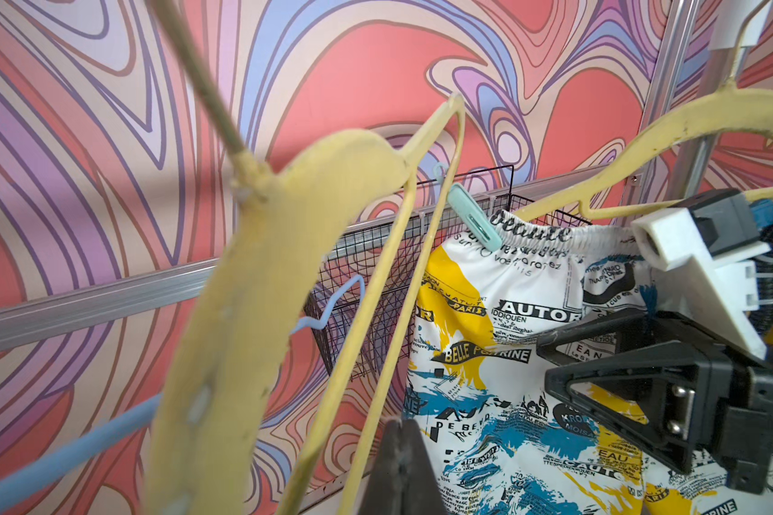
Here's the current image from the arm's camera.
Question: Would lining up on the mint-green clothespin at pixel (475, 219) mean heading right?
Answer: yep

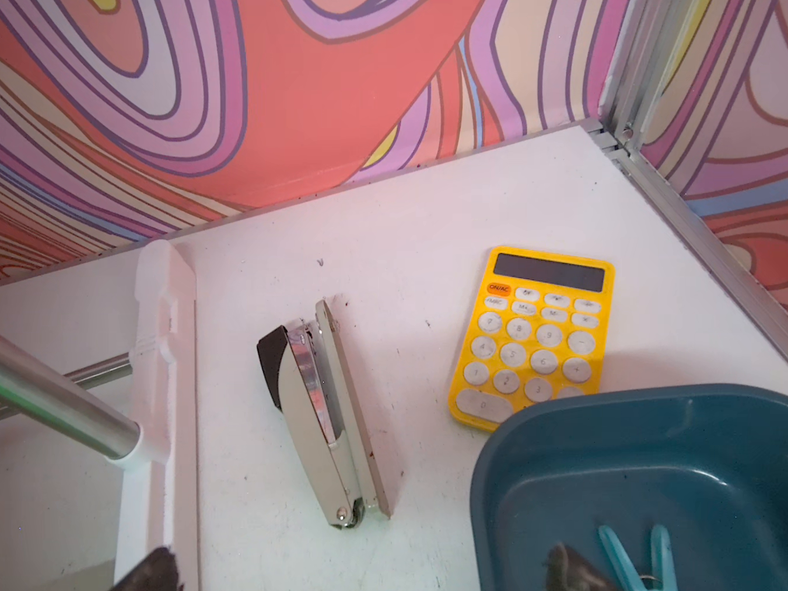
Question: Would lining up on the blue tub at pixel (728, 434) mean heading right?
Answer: yep

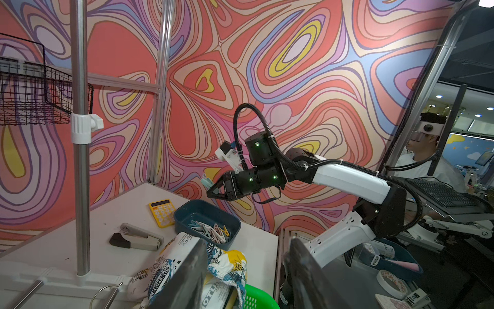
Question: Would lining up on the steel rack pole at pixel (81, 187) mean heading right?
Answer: nope

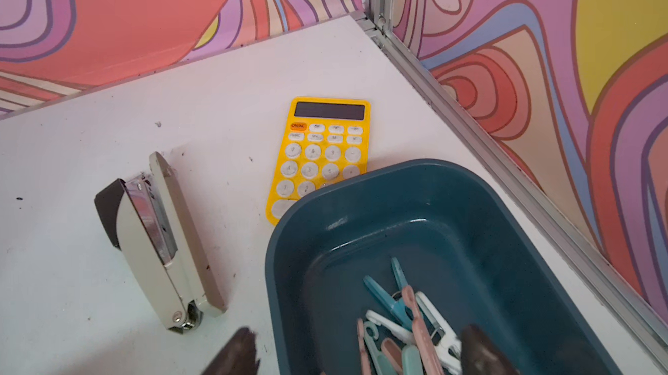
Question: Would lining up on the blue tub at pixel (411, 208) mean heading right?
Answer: yep

